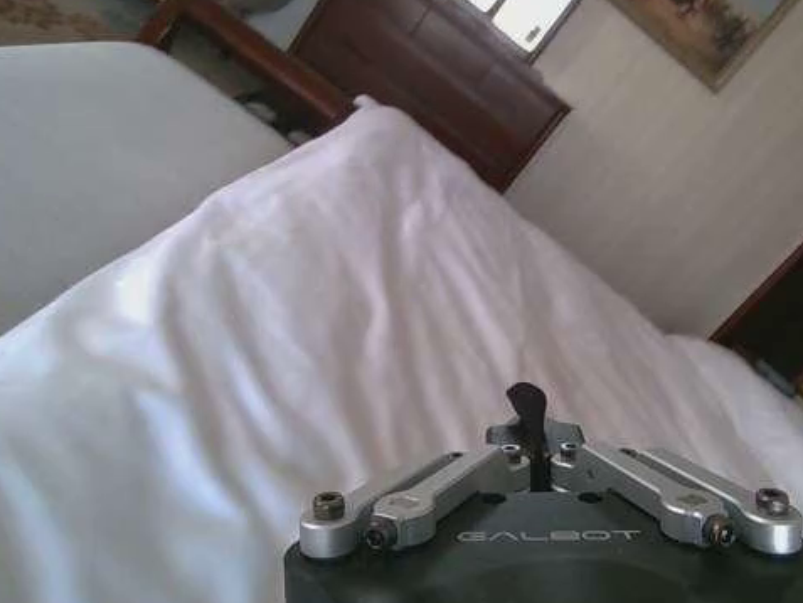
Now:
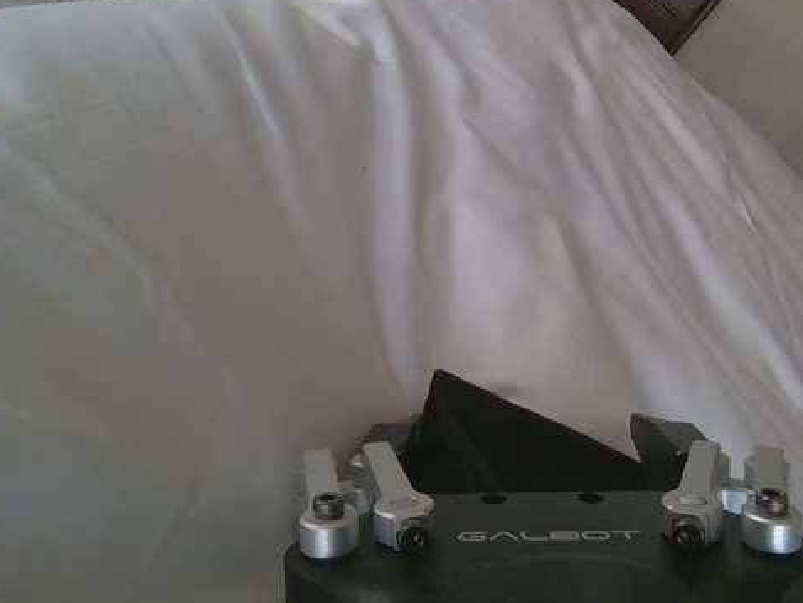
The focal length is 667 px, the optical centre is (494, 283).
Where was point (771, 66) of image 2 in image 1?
[613, 171]
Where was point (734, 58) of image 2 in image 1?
[581, 164]
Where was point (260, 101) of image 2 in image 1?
[34, 529]
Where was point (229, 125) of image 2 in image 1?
[3, 575]
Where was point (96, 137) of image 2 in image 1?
out of view
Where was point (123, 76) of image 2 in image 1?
out of view
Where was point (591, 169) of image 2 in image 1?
[362, 426]
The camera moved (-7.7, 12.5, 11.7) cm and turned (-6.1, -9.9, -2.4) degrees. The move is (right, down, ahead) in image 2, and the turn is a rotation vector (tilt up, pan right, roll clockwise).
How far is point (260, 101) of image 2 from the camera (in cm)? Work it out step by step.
Same point in image 1: (34, 529)
Lens distortion: small
Without the rotation = (34, 529) rotated by (6.1, 9.9, 2.4) degrees = (191, 418)
Disparity in y = 418 - 101 = 317 px
Pixels from centre = 418 - 283 = 135 px
Depth = (focal length × move down - pixels from centre × move ahead) / disparity = (667 × 12.5 - 135 × 11.7) / 317 = (8337.5 - 1579.5) / 317 = 6758 / 317 = 21.3 cm
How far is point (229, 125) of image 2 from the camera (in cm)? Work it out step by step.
Same point in image 1: (3, 575)
Lens distortion: small
Without the rotation = (3, 575) rotated by (6.1, 9.9, 2.4) degrees = (167, 454)
Disparity in y = 454 - 125 = 329 px
Pixels from centre = 454 - 283 = 171 px
Depth = (focal length × move down - pixels from centre × move ahead) / disparity = (667 × 12.5 - 171 × 11.7) / 329 = (8337.5 - 2000.7) / 329 = 6336.8 / 329 = 19.3 cm
